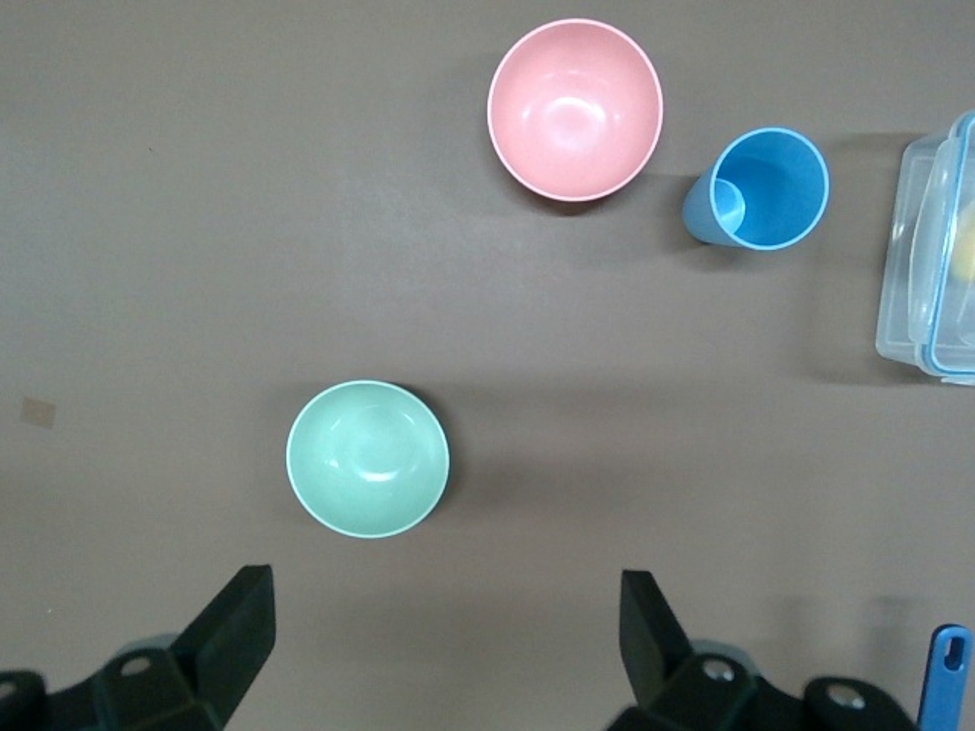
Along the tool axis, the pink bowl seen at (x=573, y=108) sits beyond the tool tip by 35.4 centimetres.
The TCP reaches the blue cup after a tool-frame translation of 23.5 centimetres right, 16.7 centimetres up and 33.5 centimetres forward.
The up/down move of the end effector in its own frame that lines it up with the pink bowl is 23.6 centimetres up.
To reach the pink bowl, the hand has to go right.
